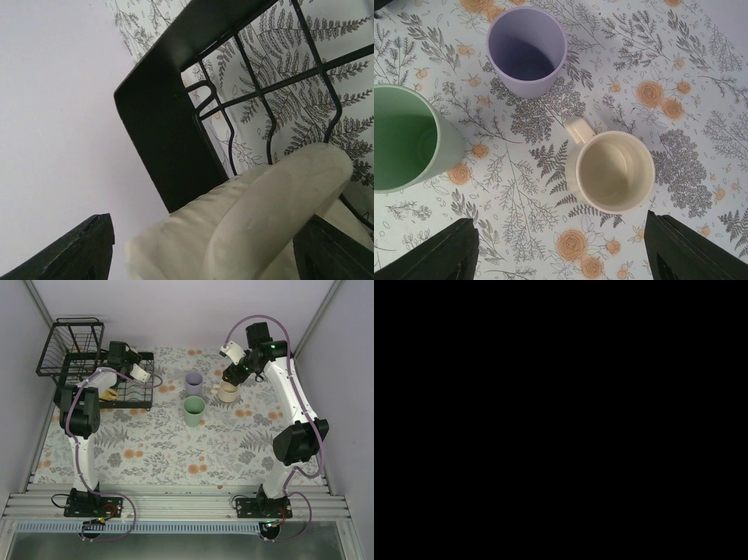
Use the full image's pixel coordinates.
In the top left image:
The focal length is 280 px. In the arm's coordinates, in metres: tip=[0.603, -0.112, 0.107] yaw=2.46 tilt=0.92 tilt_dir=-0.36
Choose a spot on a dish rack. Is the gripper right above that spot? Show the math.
Dish rack: pixel (161, 122)
Where the gripper would land: (342, 123)
Error right in the image ≈ -0.084 m
Error up in the image ≈ -0.023 m
Image right, in the arm's axes = (cos(yaw), sin(yaw)) = (cos(2.46), sin(2.46)) = (-0.777, 0.630)
Image up, in the arm's axes = (-sin(yaw), cos(yaw)) = (-0.630, -0.777)
Move = error right * image right + error up * image up = -0.084 * (-0.777, 0.630) + (-0.023) * (-0.630, -0.777) = (0.080, -0.035) m
Target = tip + move = (0.603, -0.112) + (0.080, -0.035) = (0.683, -0.147) m
Distance to move = sqrt(0.080^2 + (-0.035)^2) = 0.087 m
Lined up (within 0.02 m)? 0.087 >= 0.02, so no
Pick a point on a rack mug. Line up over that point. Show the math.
Rack mug: pixel (270, 193)
Where the gripper would land: (342, 123)
Error right in the image ≈ 0.015 m (measured parallel to the ground, though from here the point appears left of the landing spot)
Error up in the image ≈ 0.023 m (measured parallel to the ground, though from here the point appears below the landing spot)
Image right, in the arm's axes = (cos(yaw), sin(yaw)) = (cos(2.46), sin(2.46)) = (-0.777, 0.630)
Image up, in the arm's axes = (-sin(yaw), cos(yaw)) = (-0.630, -0.777)
Move = error right * image right + error up * image up = 0.015 * (-0.777, 0.630) + 0.023 * (-0.630, -0.777) = (-0.026, -0.008) m
Target = tip + move = (0.603, -0.112) + (-0.026, -0.008) = (0.577, -0.120) m
Distance to move = sqrt((-0.026)^2 + (-0.008)^2) = 0.027 m
Lined up before moving (within 0.02 m)? 0.027 >= 0.02, so no
